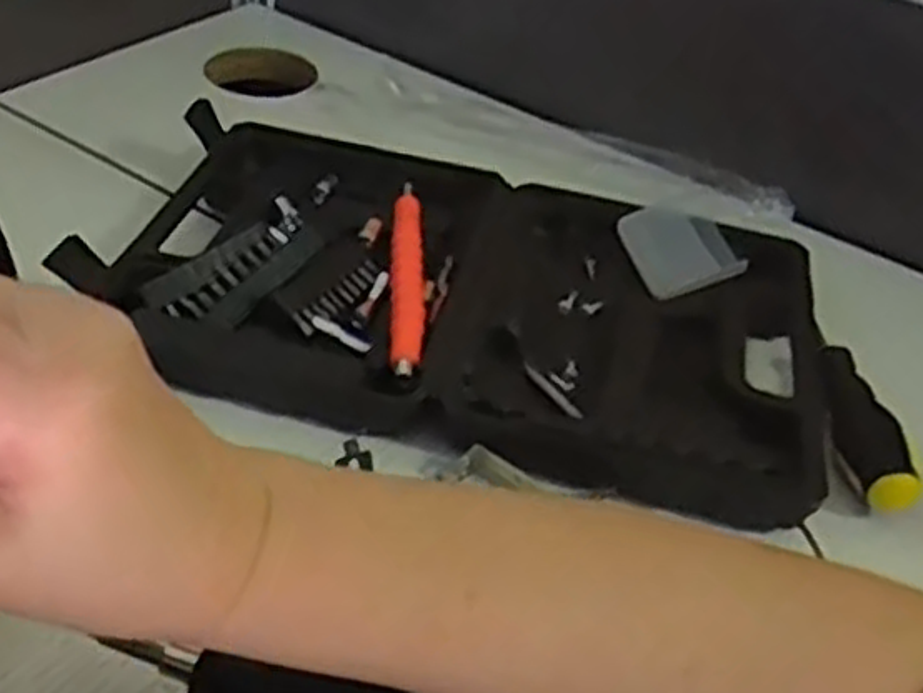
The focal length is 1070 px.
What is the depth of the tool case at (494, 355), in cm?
53.7
